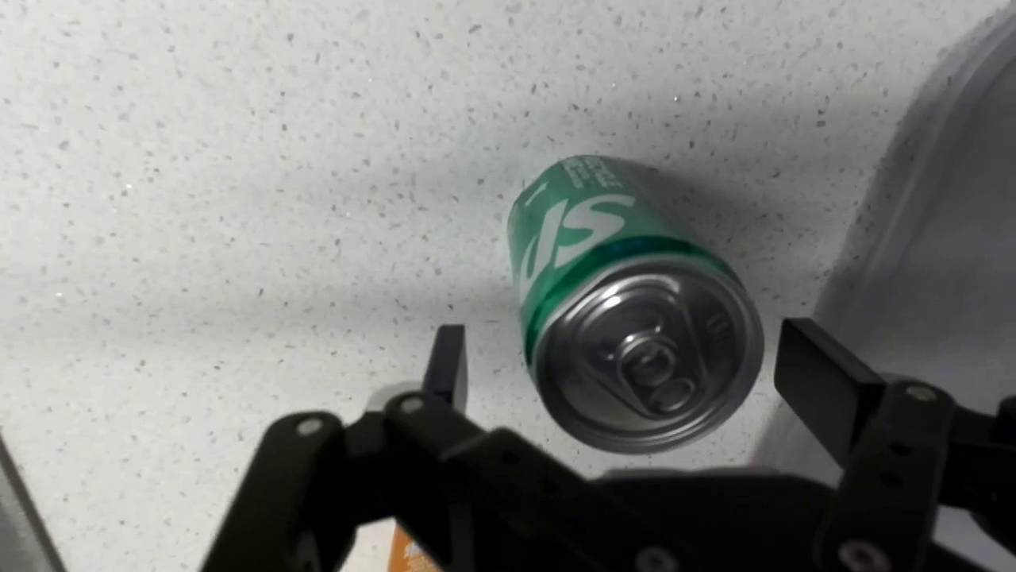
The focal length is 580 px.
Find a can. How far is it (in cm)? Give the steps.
Location: (644, 344)
Endpoints: (537, 385), (696, 239)
Span in pixels = √((696 − 537)² + (385 − 239)²) = 216 px
True span ≈ 5.1 cm
Distance = focal length × true span ÷ span in pixels = 580 × 5.1 ÷ 216 = 13.7 cm
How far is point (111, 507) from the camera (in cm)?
28.1
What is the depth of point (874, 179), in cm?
22.8
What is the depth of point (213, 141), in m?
0.21
